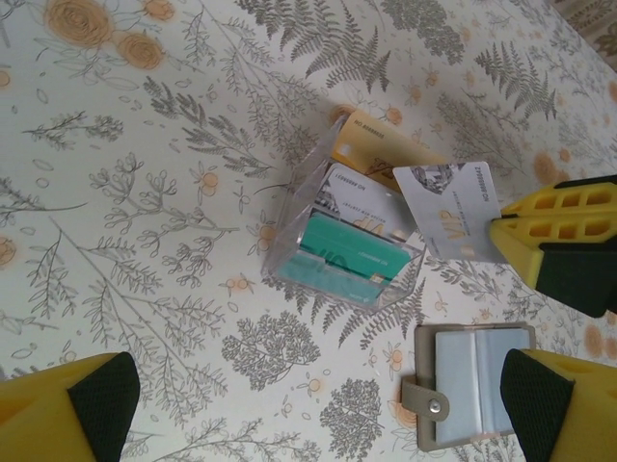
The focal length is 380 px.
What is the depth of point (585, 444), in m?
0.066
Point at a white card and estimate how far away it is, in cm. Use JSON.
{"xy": [364, 207], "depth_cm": 27.6}
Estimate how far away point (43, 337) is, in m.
0.216
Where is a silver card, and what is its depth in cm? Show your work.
Pixel: (448, 210)
Opposite edges: (414, 219), (500, 210)
Apparent span = sqrt((500 - 414)**2 + (219 - 210)**2) = 86 px
True span ~ 5.1 cm
Distance from the camera = focal length * true span / apparent span = 380 * 5.1 / 86 = 22.5 cm
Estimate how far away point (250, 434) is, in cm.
25.8
